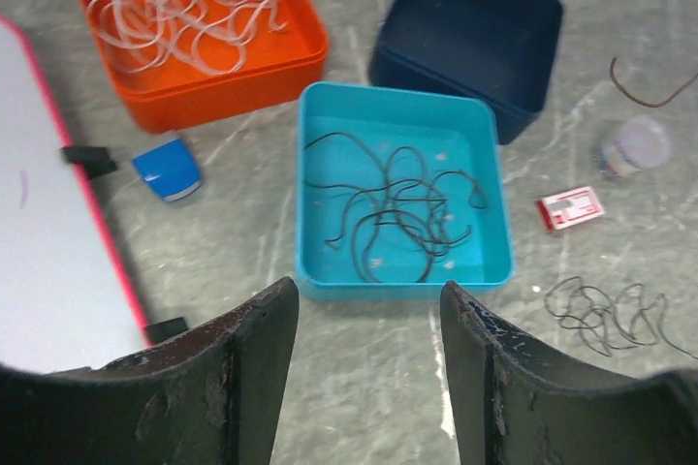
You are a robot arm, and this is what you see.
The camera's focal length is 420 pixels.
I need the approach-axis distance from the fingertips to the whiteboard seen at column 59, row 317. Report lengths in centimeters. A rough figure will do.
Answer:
That'd be 4 centimeters.
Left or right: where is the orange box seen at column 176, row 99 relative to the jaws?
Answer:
Easy: left.
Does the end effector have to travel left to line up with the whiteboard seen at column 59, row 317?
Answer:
yes
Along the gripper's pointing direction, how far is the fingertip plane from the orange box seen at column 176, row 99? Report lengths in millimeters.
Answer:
219 millimeters ahead.
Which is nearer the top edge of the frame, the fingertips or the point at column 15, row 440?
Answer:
The fingertips are nearer the top of the frame than the point at column 15, row 440.
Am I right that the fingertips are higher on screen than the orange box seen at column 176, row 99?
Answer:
No.
